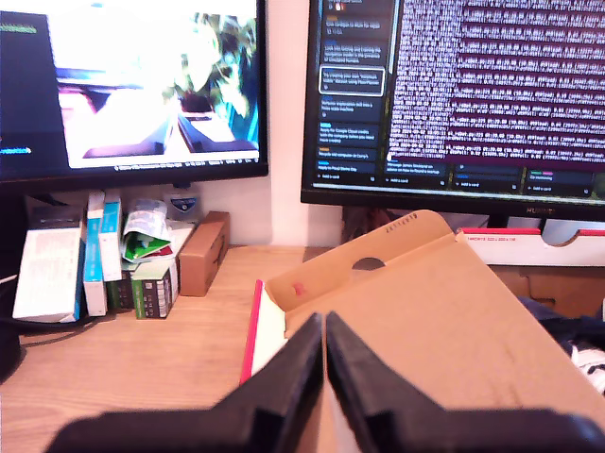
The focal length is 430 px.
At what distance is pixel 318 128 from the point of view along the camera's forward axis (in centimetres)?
49.0

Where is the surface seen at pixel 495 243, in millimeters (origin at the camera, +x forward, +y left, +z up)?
(449, -191, -8)

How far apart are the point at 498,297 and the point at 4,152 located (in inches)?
19.19

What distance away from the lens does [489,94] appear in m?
0.463

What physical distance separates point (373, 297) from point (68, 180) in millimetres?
356

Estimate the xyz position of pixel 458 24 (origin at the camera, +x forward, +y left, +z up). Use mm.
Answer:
(444, -150, 219)

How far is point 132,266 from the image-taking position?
477 mm

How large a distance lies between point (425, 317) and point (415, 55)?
0.281 meters

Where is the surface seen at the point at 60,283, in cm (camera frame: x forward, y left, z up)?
(43.4, 25.5, -4.9)

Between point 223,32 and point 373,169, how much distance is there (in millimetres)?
235

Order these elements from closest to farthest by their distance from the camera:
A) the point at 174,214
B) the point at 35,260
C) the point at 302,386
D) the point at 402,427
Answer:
the point at 402,427
the point at 302,386
the point at 35,260
the point at 174,214

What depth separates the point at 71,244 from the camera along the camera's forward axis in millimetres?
454

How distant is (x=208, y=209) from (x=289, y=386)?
583 millimetres

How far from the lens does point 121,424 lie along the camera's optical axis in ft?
0.185

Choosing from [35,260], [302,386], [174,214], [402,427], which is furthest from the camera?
[174,214]

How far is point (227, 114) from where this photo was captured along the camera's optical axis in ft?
1.744

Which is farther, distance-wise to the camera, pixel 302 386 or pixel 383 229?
pixel 383 229

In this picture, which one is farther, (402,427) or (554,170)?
(554,170)

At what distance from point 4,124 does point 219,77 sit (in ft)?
0.747

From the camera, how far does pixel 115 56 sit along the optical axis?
457 mm

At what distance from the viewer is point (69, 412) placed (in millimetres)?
349

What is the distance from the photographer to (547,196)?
490mm
